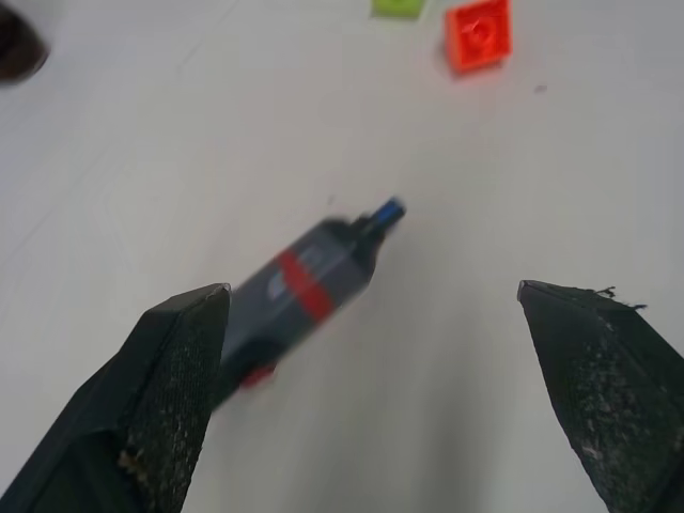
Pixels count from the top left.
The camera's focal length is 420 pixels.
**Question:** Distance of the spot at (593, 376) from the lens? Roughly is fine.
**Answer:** 7 cm.

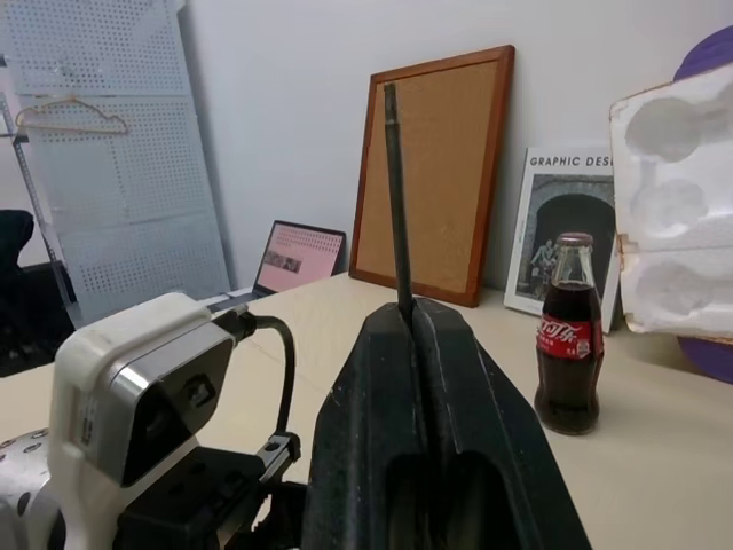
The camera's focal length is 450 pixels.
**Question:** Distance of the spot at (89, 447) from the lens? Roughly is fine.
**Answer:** 13 cm.

